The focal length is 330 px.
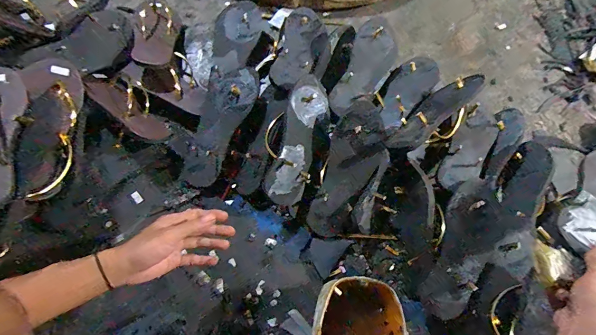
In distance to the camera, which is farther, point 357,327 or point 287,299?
point 287,299

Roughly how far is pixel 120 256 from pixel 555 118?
0.897 metres

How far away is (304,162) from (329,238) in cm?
14.7

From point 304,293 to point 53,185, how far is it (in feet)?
1.426

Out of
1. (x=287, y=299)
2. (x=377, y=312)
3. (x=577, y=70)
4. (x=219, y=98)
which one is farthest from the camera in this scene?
(x=577, y=70)

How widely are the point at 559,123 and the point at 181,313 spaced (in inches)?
34.58

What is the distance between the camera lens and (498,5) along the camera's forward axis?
2.740 ft

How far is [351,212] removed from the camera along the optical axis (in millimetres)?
596

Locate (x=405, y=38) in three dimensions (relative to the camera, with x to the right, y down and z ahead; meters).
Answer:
(0.255, -0.303, 0.784)

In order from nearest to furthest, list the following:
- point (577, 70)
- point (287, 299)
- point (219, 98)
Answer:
point (287, 299) → point (219, 98) → point (577, 70)

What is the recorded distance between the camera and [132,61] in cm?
70.1

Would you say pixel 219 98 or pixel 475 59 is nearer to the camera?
pixel 219 98

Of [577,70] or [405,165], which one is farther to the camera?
[577,70]

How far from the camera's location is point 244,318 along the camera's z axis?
55.7cm

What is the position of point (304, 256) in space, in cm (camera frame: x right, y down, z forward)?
(1.3, 16.2, 59.1)

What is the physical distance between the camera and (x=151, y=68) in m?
0.714

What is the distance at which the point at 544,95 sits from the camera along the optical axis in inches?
29.57

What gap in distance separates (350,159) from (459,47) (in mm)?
442

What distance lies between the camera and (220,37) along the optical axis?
0.753 metres

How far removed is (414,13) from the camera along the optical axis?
2.660 feet

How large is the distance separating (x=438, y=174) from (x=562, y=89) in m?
0.444

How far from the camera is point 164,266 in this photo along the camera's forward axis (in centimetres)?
43.5

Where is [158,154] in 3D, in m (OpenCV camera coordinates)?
(-0.272, -0.025, 0.655)
